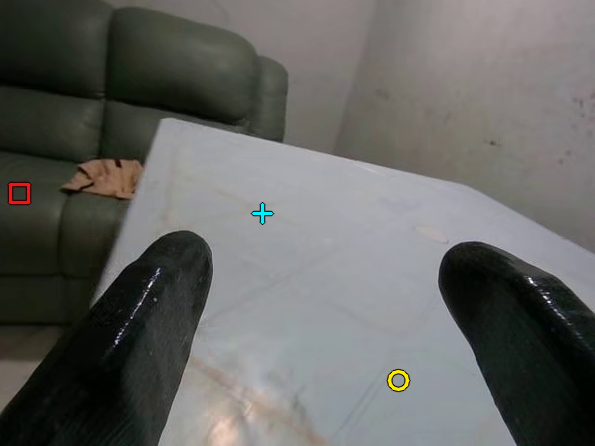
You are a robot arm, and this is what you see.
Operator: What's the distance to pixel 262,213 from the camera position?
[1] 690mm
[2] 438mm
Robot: 2
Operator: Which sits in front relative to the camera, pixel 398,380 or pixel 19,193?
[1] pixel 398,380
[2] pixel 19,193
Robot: 1
